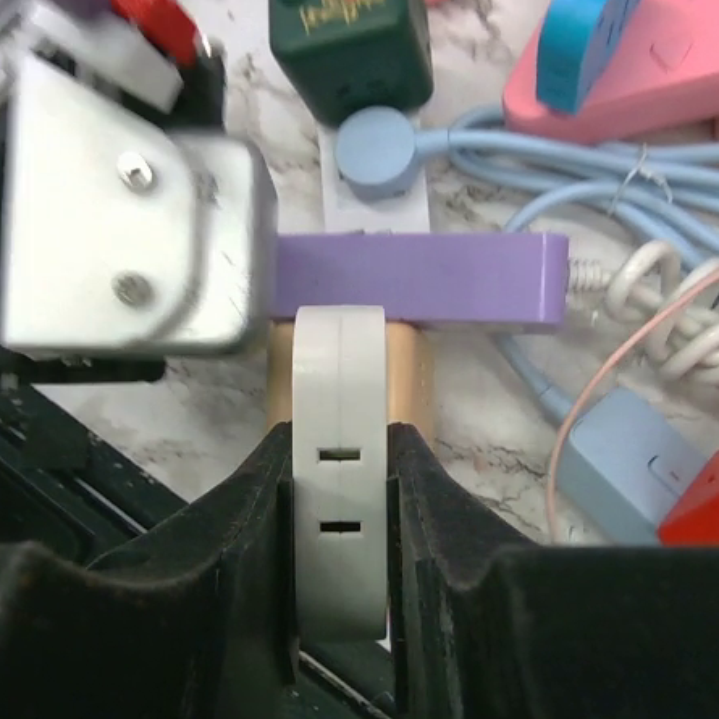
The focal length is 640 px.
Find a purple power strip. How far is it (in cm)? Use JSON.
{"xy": [432, 280], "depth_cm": 22.2}
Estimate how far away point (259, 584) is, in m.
0.085
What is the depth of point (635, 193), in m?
0.264
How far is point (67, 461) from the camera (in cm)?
33.8
